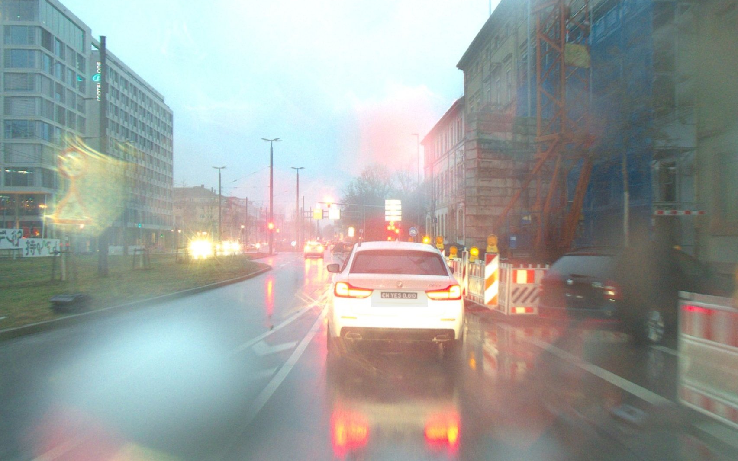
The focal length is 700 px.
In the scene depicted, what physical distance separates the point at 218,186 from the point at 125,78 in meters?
2.47

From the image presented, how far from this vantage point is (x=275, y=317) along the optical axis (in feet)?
26.4

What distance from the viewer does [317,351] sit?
26.4ft

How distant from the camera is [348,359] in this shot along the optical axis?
8.12 m

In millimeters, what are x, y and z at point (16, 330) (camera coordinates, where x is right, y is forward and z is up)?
(-5303, 10650, -1438)

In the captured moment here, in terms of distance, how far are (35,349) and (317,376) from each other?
22.7 feet

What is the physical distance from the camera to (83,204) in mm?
12831

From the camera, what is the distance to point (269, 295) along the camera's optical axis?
8.13 m

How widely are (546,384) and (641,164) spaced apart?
8123 mm

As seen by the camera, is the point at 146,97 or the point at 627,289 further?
the point at 146,97

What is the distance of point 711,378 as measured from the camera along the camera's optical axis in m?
5.96

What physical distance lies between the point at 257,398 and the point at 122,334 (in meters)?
6.98

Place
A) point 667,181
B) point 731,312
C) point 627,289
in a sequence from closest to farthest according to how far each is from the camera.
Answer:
1. point 731,312
2. point 627,289
3. point 667,181

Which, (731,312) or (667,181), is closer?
(731,312)

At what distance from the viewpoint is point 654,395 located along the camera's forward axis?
7.08 m

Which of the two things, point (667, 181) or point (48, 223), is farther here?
point (667, 181)

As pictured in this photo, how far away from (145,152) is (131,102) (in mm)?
906

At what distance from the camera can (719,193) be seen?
63.3ft

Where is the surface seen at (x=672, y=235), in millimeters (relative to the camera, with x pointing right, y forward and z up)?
(9633, 21952, -160)

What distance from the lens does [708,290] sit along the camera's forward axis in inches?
219

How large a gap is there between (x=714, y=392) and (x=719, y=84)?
16.1 metres

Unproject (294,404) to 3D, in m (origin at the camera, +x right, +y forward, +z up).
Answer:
(-0.86, 8.08, -1.92)

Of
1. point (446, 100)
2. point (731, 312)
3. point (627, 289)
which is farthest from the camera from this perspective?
point (446, 100)
